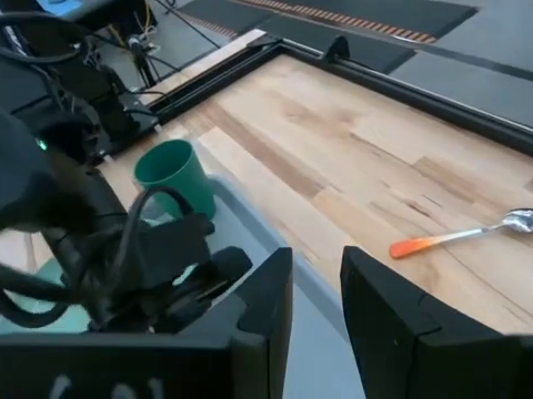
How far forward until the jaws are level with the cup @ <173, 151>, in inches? 14.9 in
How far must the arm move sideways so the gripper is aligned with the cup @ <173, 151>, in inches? left by 6.2 in
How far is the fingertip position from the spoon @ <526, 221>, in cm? 35.8 cm
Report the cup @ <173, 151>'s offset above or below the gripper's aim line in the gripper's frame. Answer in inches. down by 2.0 in
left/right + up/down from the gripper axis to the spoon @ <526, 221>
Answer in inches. right by 9.6 in and down by 3.7 in
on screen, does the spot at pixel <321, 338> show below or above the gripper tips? below
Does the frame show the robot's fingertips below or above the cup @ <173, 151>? below
